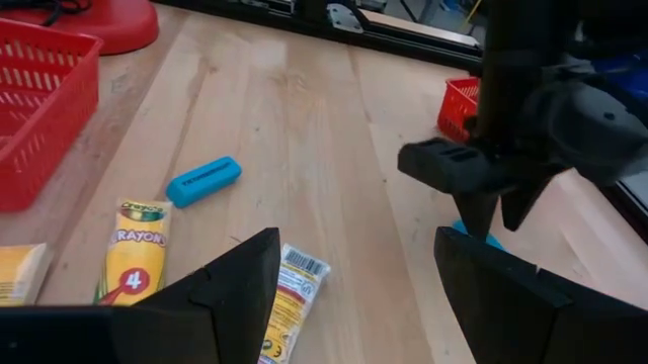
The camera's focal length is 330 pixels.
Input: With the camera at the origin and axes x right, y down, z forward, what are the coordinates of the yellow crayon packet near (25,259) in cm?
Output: (-16.0, 4.0, 17.4)
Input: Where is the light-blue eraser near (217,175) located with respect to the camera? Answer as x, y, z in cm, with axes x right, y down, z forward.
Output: (-8.6, -0.7, 25.9)
